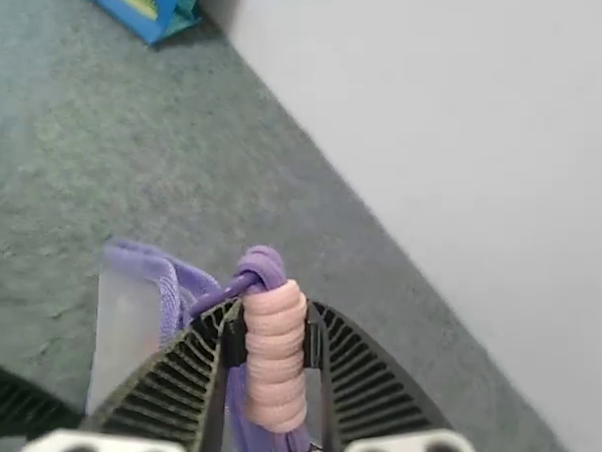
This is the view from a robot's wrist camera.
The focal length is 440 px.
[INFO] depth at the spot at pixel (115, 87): 49cm.
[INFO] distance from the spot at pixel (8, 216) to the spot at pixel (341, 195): 34cm.
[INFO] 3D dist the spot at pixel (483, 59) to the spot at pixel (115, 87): 38cm.
